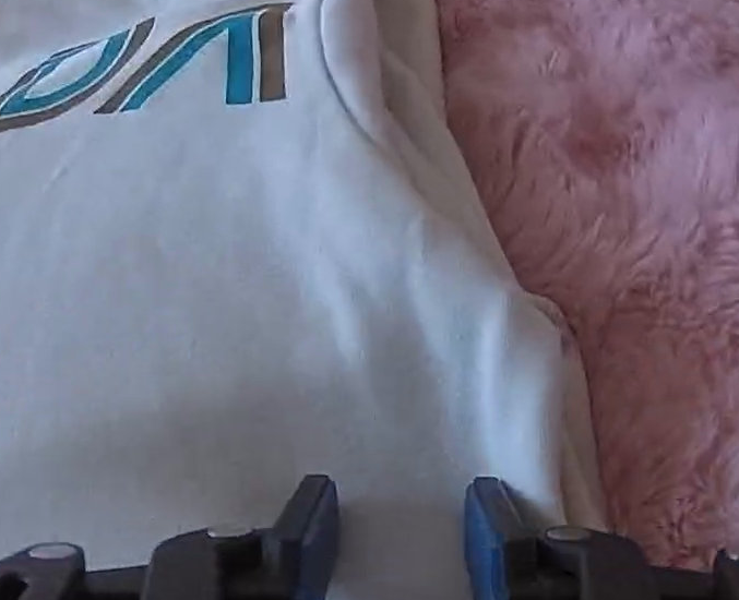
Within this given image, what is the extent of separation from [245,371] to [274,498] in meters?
0.03

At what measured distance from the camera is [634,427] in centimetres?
15.9

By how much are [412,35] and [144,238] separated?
13.5 centimetres

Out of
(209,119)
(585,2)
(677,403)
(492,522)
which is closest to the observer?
(492,522)

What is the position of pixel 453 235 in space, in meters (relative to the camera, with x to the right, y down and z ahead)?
(0.020, -0.016, 0.197)

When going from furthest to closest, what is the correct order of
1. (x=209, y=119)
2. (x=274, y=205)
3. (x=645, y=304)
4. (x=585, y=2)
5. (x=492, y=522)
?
1. (x=585, y=2)
2. (x=209, y=119)
3. (x=274, y=205)
4. (x=645, y=304)
5. (x=492, y=522)

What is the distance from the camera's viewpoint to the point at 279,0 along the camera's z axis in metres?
0.29

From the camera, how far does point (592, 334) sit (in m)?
0.18

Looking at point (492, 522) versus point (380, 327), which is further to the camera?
point (380, 327)

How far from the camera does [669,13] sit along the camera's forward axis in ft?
0.85

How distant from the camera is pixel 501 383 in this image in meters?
0.17

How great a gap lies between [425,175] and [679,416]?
0.10 metres

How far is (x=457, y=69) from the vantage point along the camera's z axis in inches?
10.64

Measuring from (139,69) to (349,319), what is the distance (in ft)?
0.47

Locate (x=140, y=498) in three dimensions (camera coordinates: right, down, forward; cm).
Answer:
(-5.1, 4.4, 17.2)

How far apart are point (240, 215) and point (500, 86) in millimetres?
97

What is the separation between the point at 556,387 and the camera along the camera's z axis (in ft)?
0.53

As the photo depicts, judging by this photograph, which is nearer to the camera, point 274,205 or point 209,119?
point 274,205

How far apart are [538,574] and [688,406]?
8.0 centimetres

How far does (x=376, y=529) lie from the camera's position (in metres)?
0.15

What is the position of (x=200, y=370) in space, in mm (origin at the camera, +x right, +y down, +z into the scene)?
(-40, 16, 189)

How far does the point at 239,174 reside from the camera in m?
0.23
